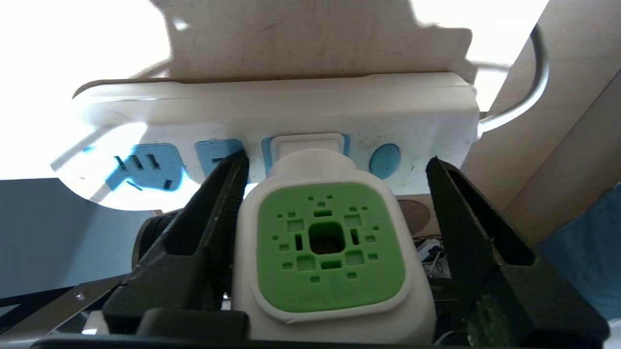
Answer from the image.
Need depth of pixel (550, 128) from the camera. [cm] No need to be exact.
About 112 centimetres
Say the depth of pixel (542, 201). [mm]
About 1301 millimetres
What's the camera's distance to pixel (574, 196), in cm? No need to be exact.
About 117 centimetres
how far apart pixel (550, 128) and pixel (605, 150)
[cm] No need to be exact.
About 17 centimetres
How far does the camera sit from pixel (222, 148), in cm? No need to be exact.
About 14 centimetres
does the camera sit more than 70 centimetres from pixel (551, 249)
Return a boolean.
True
